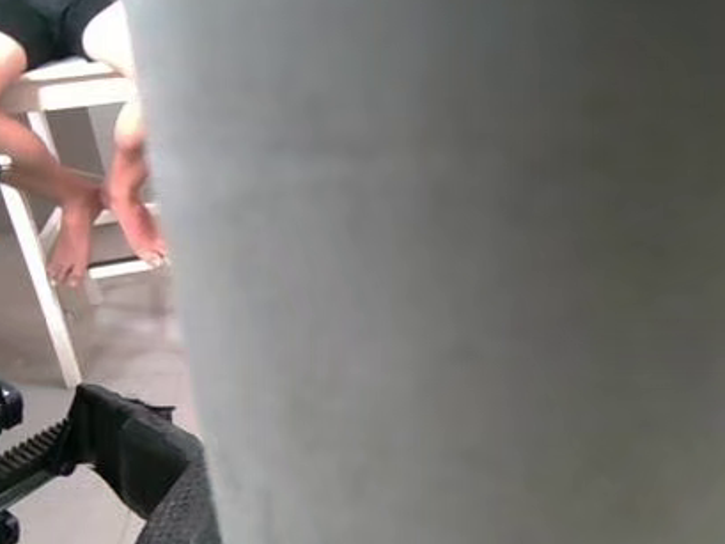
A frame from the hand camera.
> How much further from the lens than pixel (270, 170) is pixel (151, 539)? A rough figure will do. Answer in a sentence.
It's 0.02m farther away.
> camera to pixel (559, 117) distance pls
A rough figure will do. Answer in a sentence.
Its depth is about 0.04m.
> Distance between pixel (270, 170) and pixel (151, 539) please
A rough figure will do. Answer in a sentence.
The distance is about 0.04m.
> Work out how far pixel (589, 502) is from the camera's viewpoint. A rough figure will do. Tell me briefly.
Looks like 0.05m.
> Find the depth of pixel (555, 314). A rough figure will do. Tell me briefly.
Somewhere near 0.05m.
